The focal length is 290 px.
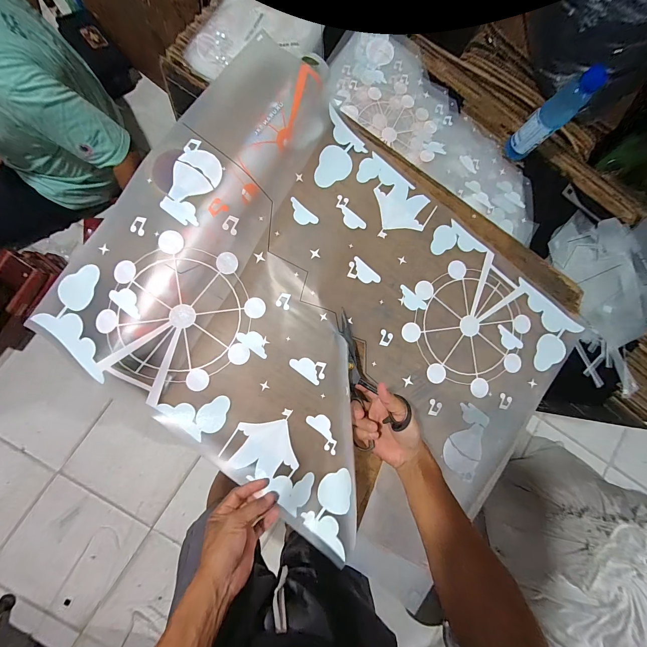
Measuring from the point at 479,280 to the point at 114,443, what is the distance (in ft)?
4.56

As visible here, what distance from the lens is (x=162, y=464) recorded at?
114.6cm

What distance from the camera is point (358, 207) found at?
53.1 cm

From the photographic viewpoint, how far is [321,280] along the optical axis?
0.50m

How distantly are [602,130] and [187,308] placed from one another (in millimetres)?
1237

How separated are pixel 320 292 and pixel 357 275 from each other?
7.5 cm

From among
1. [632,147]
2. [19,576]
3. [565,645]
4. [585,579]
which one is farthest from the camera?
[632,147]

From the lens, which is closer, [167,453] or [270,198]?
[270,198]

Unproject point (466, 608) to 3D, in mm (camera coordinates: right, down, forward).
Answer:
(153, 303, 313)

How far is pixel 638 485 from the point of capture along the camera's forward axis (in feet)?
4.56

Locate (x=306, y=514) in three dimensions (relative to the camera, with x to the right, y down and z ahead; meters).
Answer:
(-0.026, 0.296, 0.456)

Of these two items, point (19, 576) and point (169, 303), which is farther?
point (19, 576)

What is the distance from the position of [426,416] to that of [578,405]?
2.114 ft

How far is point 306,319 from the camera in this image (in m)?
0.50

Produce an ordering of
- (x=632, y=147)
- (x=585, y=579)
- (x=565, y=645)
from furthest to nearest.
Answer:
1. (x=632, y=147)
2. (x=565, y=645)
3. (x=585, y=579)

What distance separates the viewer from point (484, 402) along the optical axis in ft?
1.75

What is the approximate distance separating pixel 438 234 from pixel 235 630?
2.213 ft

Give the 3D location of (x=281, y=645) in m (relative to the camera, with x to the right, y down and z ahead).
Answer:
(-0.052, 0.399, 0.365)

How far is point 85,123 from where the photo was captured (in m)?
0.80

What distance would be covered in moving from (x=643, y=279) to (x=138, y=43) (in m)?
2.10

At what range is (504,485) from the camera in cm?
117.0

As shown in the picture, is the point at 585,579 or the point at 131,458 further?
the point at 131,458

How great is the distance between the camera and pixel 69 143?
820 millimetres
